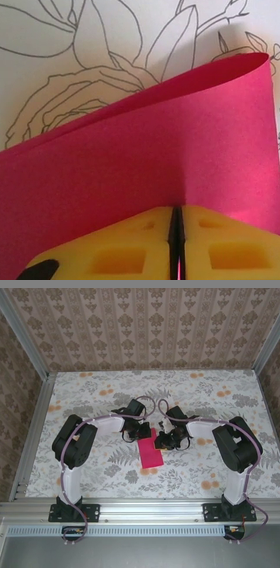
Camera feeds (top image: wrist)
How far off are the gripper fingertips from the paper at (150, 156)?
I'd put it at 2 cm.
